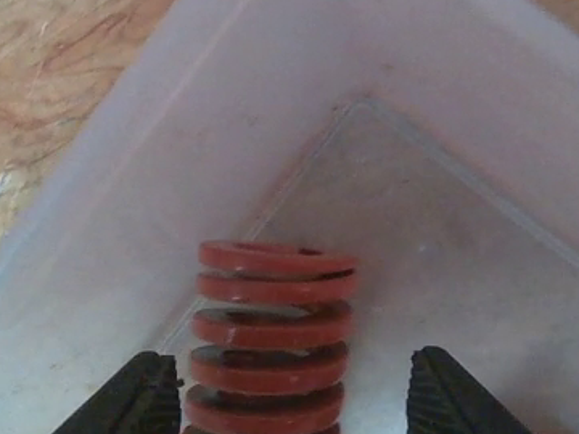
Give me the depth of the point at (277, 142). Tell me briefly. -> Around 11.4 cm.
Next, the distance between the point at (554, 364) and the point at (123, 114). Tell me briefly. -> Just about 10.0 cm.
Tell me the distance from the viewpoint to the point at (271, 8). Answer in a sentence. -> It's about 7.1 cm away.
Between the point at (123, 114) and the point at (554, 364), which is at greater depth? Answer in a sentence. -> The more distant is the point at (554, 364).
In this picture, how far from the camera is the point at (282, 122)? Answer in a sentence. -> I'd say 10.9 cm.
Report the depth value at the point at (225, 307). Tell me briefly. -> 11.1 cm from the camera.
